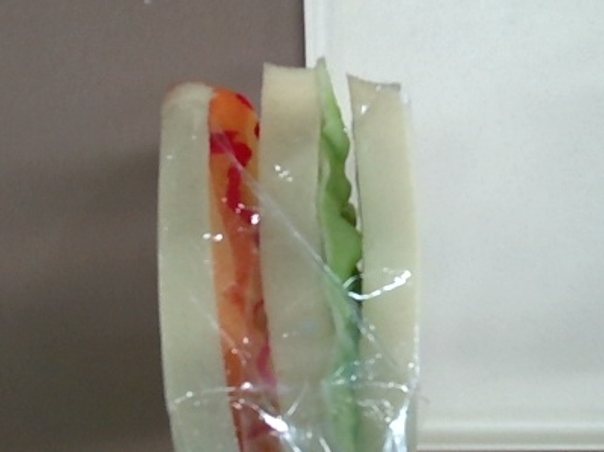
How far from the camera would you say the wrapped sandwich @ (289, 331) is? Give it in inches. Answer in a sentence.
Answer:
The distance between the lens and the wrapped sandwich @ (289, 331) is 4.1 in.
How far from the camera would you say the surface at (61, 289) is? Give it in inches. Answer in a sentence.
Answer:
The distance between the lens and the surface at (61, 289) is 12.7 in.
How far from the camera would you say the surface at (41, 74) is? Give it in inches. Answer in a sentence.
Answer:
The distance between the lens and the surface at (41, 74) is 11.5 in.
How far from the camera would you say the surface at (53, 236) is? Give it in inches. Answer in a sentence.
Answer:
The distance between the lens and the surface at (53, 236) is 12.4 in.
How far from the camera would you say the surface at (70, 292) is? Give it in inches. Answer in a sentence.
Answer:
The distance between the lens and the surface at (70, 292) is 12.7 in.
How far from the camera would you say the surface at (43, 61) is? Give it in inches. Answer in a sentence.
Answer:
The distance between the lens and the surface at (43, 61) is 11.4 in.
